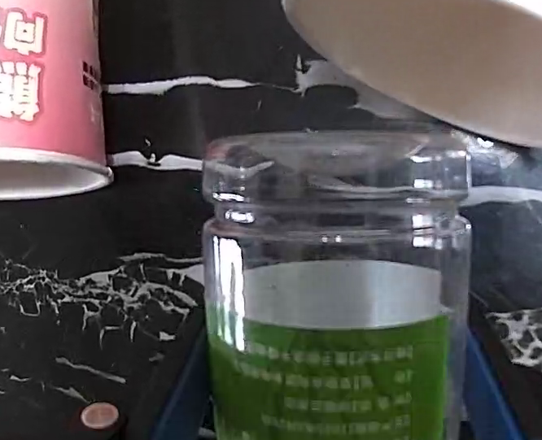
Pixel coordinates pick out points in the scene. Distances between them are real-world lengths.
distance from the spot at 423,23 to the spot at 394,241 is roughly 0.05 m
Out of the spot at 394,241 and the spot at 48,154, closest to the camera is the spot at 394,241.
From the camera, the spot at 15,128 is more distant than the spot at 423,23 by 0.04 m.
